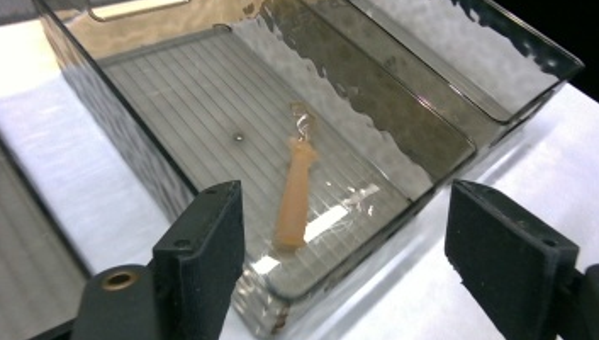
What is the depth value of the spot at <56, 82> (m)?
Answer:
About 0.280 meters.
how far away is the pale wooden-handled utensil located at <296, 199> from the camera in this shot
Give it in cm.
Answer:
About 25.1 centimeters.
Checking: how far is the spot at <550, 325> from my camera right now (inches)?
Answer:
About 2.7 inches.
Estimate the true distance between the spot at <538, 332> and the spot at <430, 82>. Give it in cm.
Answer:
About 21.6 centimeters.
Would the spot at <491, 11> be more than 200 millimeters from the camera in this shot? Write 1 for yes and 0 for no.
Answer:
1
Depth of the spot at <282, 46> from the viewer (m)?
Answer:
About 0.316 meters.
